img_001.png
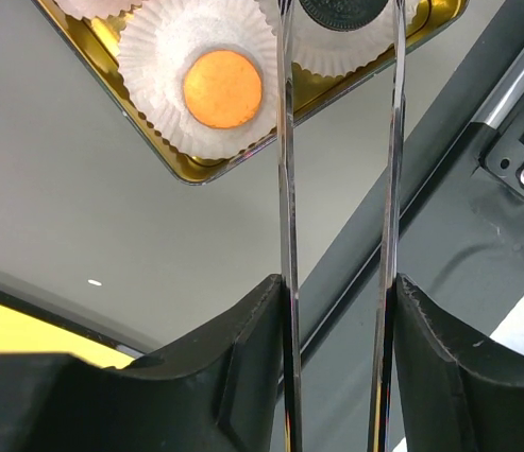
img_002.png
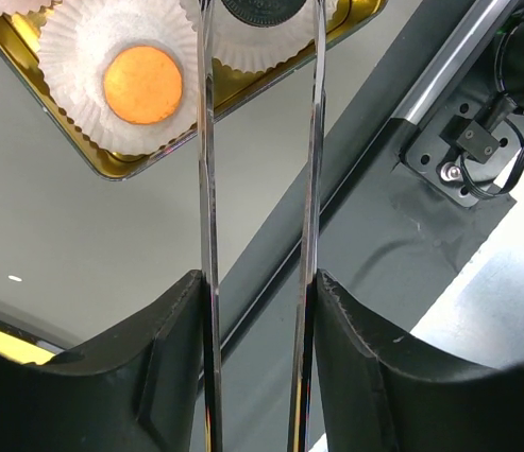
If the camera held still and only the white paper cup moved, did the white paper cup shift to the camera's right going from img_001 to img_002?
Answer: no
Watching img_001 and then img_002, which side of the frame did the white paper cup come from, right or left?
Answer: right
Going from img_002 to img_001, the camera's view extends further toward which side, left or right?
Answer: left
